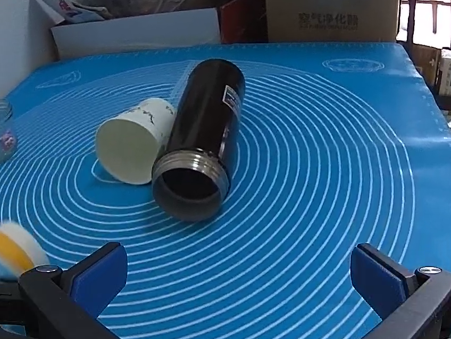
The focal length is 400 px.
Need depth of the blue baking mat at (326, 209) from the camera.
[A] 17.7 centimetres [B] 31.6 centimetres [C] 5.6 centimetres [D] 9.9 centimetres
[B]
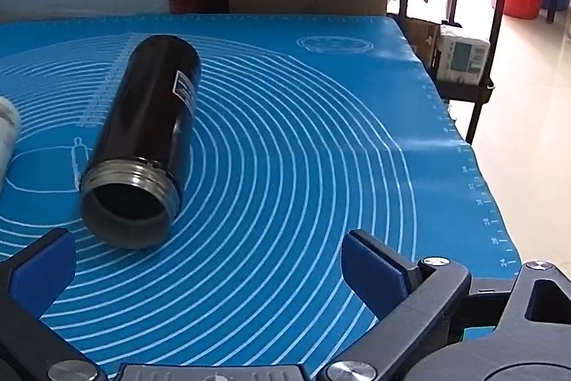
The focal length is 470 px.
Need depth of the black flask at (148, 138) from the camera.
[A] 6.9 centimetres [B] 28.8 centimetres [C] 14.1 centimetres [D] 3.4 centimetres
[B]
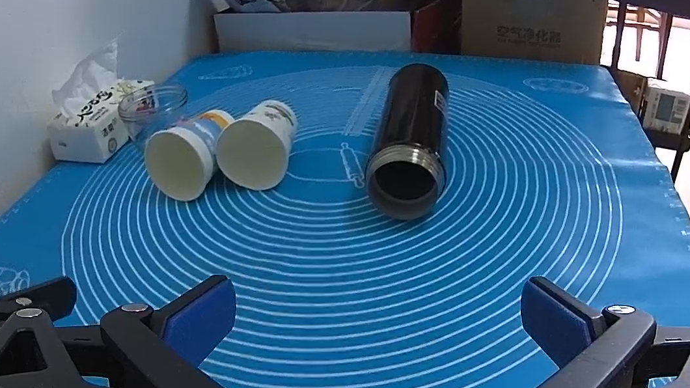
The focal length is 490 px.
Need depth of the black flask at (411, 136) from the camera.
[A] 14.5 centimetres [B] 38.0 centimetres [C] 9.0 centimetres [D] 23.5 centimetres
[B]
